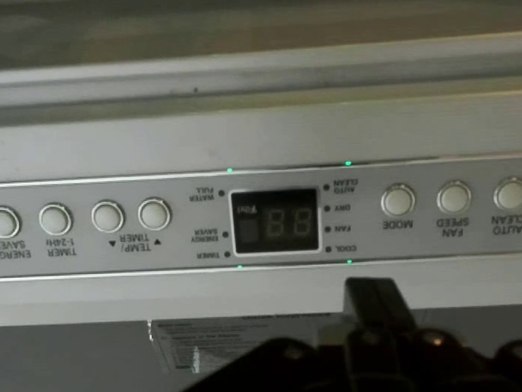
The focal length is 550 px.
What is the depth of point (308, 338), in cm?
31.9
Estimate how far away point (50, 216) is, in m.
0.264
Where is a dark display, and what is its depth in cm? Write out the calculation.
Pixel: (274, 215)
Opposite edges: (234, 223), (317, 219)
Span in pixels = √((317 - 234)² + (223 - 219)²) = 83 px
True span ≈ 3.9 cm
Depth = focal length × true span / span in pixels = 550 × 3.9 / 83 = 25.8 cm
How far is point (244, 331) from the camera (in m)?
0.315
